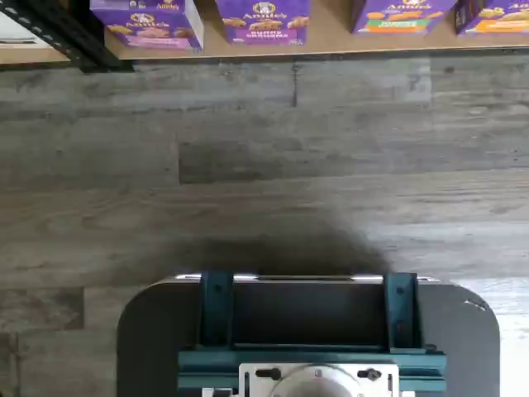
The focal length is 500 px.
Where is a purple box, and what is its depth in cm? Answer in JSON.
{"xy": [148, 23], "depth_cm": 77.5}
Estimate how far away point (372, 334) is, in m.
0.653
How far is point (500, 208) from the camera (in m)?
0.978
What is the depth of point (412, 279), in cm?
63.7
